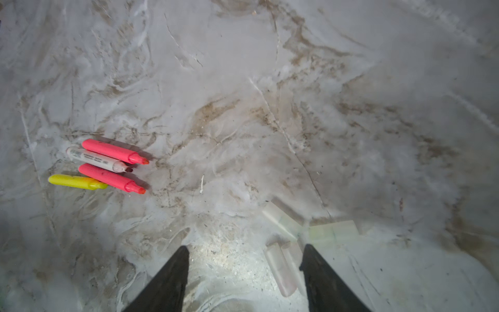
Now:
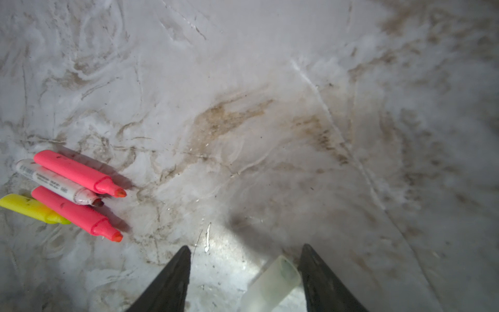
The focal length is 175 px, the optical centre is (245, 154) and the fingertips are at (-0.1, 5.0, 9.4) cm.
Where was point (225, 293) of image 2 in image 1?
[212, 217]
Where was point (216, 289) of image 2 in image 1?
[206, 215]
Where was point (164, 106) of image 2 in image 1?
[176, 105]
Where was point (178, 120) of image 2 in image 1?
[184, 113]
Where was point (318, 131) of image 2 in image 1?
[262, 115]
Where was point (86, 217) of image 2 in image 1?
[120, 180]
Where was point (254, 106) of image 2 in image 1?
[229, 103]
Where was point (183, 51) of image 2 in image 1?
[189, 73]
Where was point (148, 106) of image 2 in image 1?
[165, 106]
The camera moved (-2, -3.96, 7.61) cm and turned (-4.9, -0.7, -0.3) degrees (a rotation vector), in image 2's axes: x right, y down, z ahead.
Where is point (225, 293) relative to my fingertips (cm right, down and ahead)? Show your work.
In image 1: (212, 217)
Lens distortion: small
Corrected for the turn = (212, 217) rotated by (4.9, 0.7, 0.3) degrees = (215, 200)
Parallax in y = 200 − 293 = -93 px
Pixels from centre = 200 − 154 = 46 px
Depth = (focal length × move down − pixels from centre × move ahead) / parallax = (175 × (-3.96) − 46 × 7.61) / (-93) = (-693 − 350.06) / (-93) = -1043.06 / (-93) = 11.2 cm
Right of the camera ≈ -1.3 cm
Down from the camera ≈ 8.4 cm
From the fingertips = (right, down, depth) − fingertips = (-1.3, 8.4, 11.2) − (-0.1, 5.0, 9.4) = (-1.2, 3.4, 1.8) cm
Between the fingers? no
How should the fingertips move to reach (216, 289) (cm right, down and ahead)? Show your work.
In image 1: (206, 215)
Lens distortion: small
Corrected for the turn = (206, 215) rotated by (4.9, 0.7, 0.3) degrees = (209, 198)
Parallax in y = 198 − 289 = -91 px
Pixels from centre = 198 − 154 = 44 px
Depth = (focal length × move down − pixels from centre × move ahead) / parallax = (175 × (-3.96) − 44 × 7.61) / (-91) = (-693 − 334.84) / (-91) = -1027.84 / (-91) = 11.3 cm
Right of the camera ≈ -1.9 cm
Down from the camera ≈ 8.2 cm
From the fingertips = (right, down, depth) − fingertips = (-1.9, 8.2, 11.3) − (-0.1, 5.0, 9.4) = (-1.8, 3.2, 1.9) cm
Between the fingers? no
